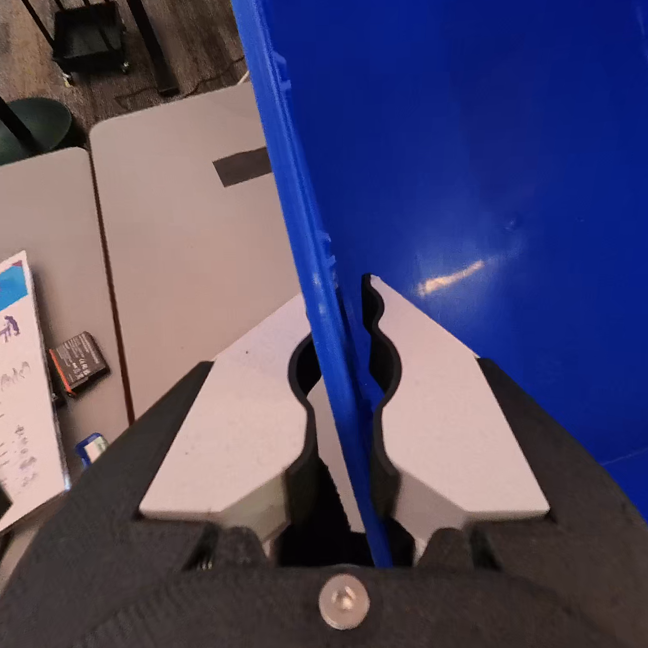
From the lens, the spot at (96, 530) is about 6.3 cm away.
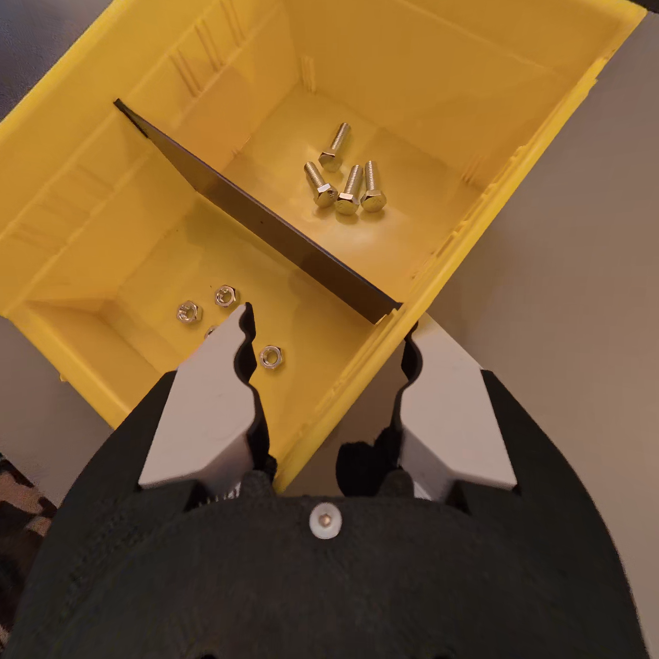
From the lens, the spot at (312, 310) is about 20.3 cm away.
